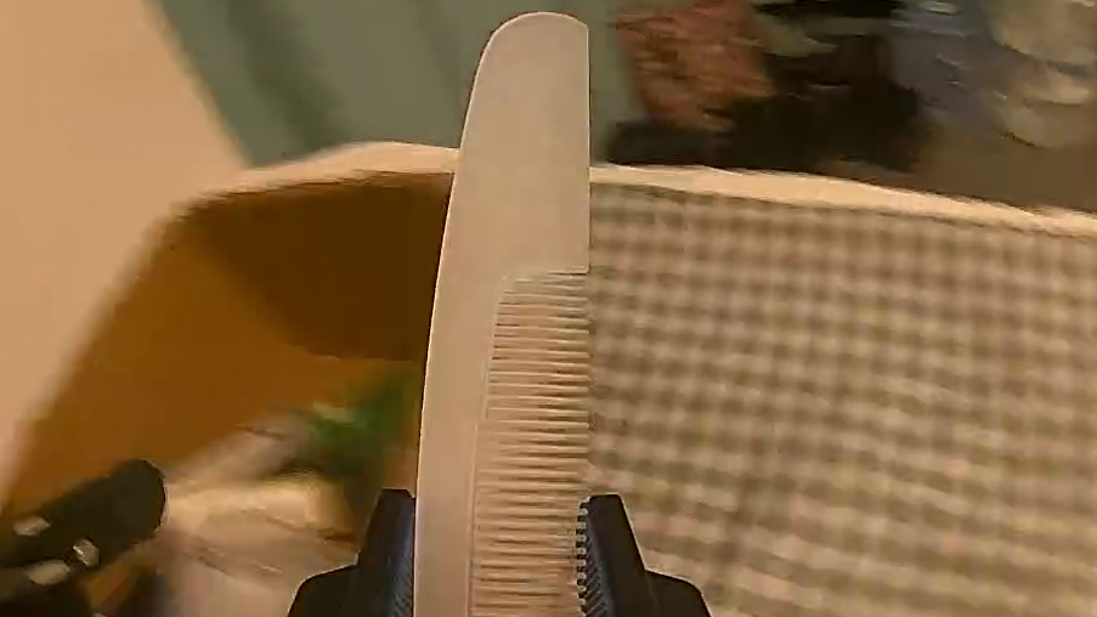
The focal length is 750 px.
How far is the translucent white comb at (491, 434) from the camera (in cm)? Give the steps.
Real span ≈ 2.8 cm
Opposite edges: (420, 434), (588, 434)
Apparent span = 588 − 420 = 168 px
Depth = focal length × real span / apparent span = 750 × 2.8 / 168 = 12.5 cm
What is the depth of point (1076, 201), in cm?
100.5
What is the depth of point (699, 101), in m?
1.383
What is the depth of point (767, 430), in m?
0.331
